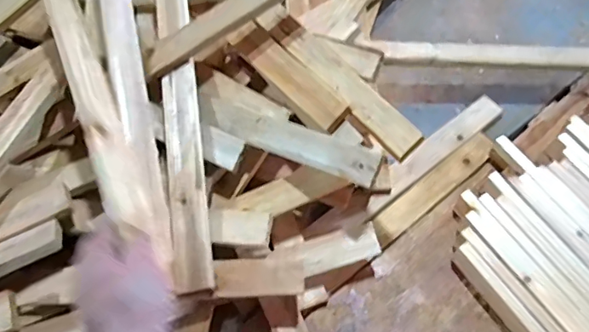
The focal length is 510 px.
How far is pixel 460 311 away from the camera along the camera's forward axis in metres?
0.610

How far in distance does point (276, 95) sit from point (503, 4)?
1.635 ft

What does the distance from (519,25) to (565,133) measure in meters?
0.267

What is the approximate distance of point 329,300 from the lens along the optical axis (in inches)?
24.52

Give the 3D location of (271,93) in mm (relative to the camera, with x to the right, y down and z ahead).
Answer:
(-31, -95, 665)

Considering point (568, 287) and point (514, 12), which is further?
point (514, 12)

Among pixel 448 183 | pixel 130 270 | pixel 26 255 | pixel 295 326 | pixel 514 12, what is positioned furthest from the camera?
pixel 514 12

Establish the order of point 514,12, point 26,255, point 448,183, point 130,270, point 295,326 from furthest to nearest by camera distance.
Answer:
1. point 514,12
2. point 448,183
3. point 295,326
4. point 26,255
5. point 130,270

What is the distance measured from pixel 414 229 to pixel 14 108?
521 mm

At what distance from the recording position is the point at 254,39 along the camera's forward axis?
660 mm

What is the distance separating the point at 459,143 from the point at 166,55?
0.428m

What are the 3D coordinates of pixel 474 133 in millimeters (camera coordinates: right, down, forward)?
(266, -48, 752)

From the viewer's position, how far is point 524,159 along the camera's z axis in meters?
0.672

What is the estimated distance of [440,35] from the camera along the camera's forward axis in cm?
87.7

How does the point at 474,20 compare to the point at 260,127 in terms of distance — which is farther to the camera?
the point at 474,20

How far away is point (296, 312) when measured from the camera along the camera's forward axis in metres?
0.599

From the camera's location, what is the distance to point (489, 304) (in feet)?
2.009

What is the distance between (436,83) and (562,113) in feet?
0.632

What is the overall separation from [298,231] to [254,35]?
10.24 inches

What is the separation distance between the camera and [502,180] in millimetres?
654

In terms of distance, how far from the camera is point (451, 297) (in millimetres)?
620

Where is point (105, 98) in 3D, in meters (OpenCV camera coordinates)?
(-0.209, -0.075, 0.563)

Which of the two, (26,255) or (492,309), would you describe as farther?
(492,309)
